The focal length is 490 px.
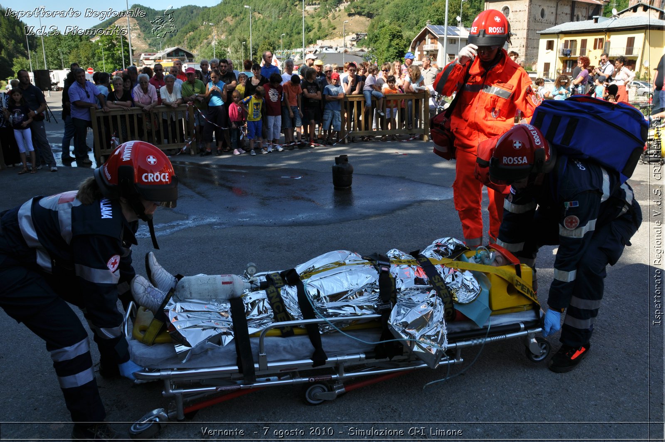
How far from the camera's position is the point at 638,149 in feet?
11.1

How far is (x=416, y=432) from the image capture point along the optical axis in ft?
9.76

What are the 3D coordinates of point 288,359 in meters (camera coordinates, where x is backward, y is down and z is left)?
(-3.00, 0.84, 0.27)

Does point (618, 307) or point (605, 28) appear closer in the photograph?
point (618, 307)

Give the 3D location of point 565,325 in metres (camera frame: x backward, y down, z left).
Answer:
(-3.65, 0.77, -1.73)

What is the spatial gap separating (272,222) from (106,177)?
14.0ft

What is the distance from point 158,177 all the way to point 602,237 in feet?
9.94

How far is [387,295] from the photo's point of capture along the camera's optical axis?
3.17 m

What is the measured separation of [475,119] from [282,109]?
26.5ft

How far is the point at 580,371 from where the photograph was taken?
3580mm

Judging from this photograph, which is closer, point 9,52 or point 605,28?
point 605,28

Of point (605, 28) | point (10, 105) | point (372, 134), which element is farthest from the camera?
point (605, 28)

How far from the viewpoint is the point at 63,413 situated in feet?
10.4

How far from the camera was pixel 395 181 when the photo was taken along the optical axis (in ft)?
30.5

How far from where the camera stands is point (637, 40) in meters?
57.2

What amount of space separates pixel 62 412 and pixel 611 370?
3791 mm

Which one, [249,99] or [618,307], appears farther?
[249,99]

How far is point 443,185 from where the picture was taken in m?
8.98

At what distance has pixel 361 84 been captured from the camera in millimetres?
13383

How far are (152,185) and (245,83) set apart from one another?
9799mm

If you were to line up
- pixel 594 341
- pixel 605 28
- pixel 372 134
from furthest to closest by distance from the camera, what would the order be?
pixel 605 28 → pixel 372 134 → pixel 594 341

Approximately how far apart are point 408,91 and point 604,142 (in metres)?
10.9

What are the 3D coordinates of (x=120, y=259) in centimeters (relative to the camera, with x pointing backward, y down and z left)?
(-325, 25, 140)
